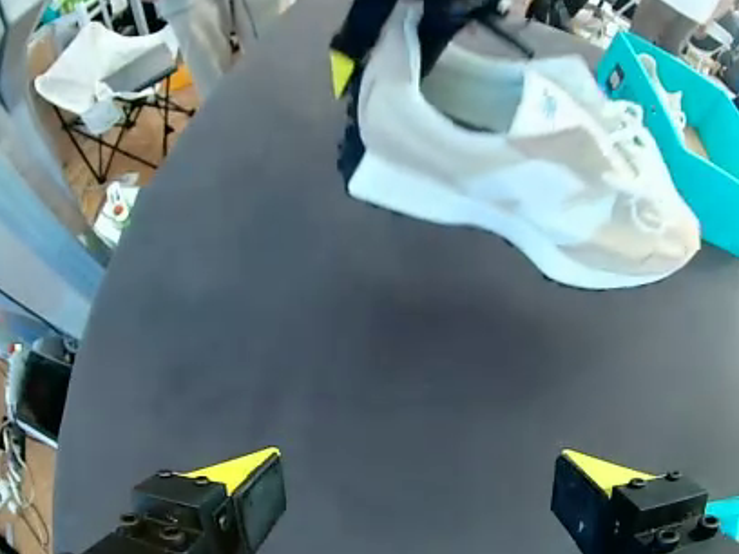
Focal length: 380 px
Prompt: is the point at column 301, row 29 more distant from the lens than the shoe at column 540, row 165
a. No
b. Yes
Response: b. Yes

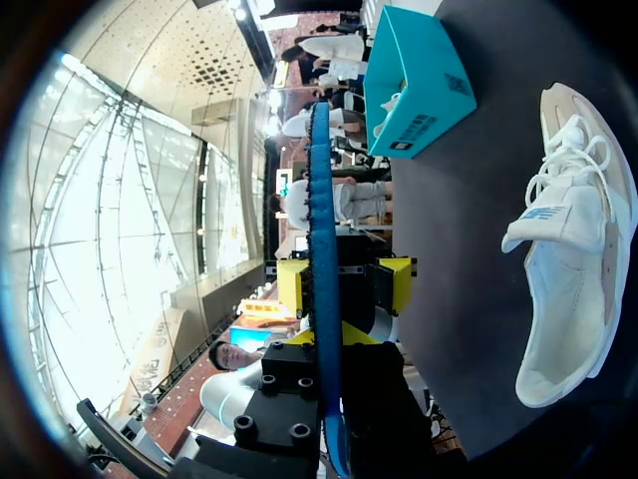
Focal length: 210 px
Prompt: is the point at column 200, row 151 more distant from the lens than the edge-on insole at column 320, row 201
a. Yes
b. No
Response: a. Yes

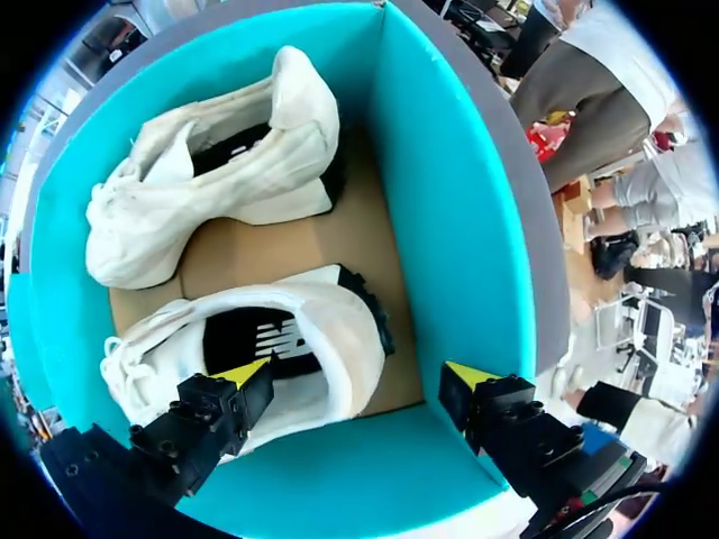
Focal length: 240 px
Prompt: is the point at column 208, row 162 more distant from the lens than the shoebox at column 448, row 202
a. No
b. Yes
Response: b. Yes

